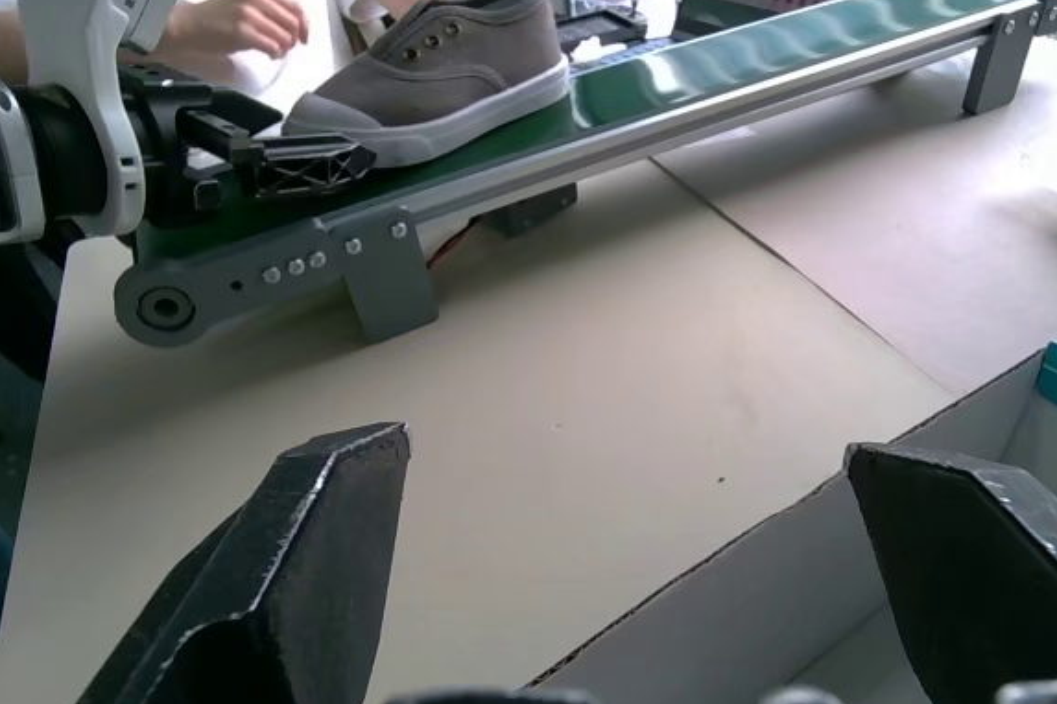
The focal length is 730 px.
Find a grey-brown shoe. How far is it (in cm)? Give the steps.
Pixel: (473, 63)
Edges: (398, 21), (457, 148)
Size in the image = √((457 − 398)² + (148 − 21)²) = 140 px
Actual size ≈ 6.4 cm
Depth = focal length × actual size / size in the image = 730 × 6.4 / 140 = 33.4 cm
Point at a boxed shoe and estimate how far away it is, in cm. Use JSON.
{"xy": [1022, 419], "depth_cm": 20.8}
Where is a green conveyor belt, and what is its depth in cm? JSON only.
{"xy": [871, 26], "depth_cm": 46.2}
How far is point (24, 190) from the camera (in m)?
0.257
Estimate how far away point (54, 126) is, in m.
0.261
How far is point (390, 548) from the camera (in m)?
0.095
